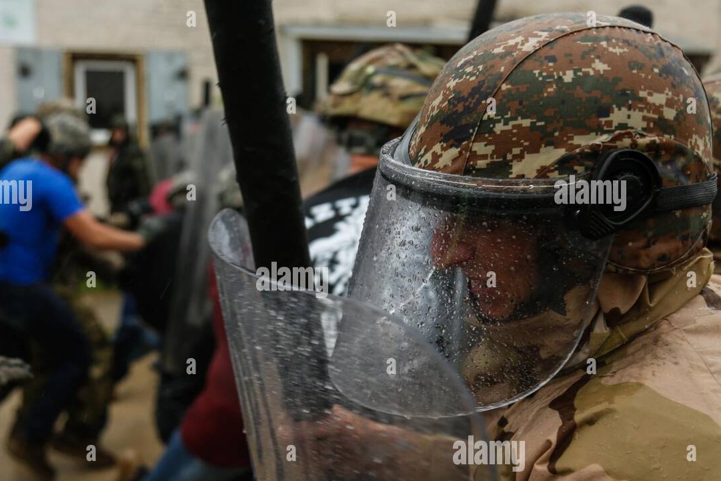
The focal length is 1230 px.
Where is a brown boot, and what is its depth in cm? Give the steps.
Location: (81, 450)
Opposite edges: (53, 437), (113, 463)
Apparent size = √((113 − 53)² + (463 − 437)²) = 65 px
Actual size ≈ 26.7 cm
Distance = focal length × actual size ÷ apparent size = 1230 × 26.7 ÷ 65 = 505.2 cm
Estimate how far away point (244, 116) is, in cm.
204.8
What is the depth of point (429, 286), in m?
2.27
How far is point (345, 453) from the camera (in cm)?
198.6
